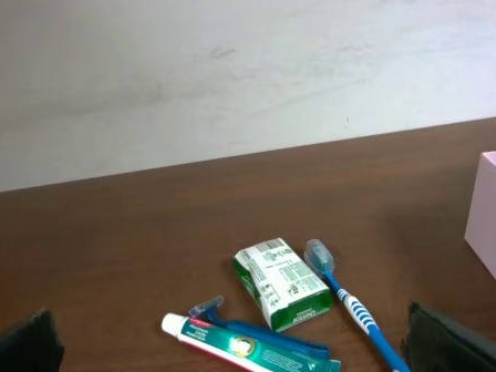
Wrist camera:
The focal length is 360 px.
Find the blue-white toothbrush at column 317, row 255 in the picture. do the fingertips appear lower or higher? Lower.
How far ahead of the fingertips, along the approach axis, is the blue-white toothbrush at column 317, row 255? About 21.4 cm.
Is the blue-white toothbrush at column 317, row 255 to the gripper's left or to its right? Right.
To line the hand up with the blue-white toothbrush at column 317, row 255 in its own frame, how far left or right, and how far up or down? Right by 7.8 cm, down by 12.6 cm.
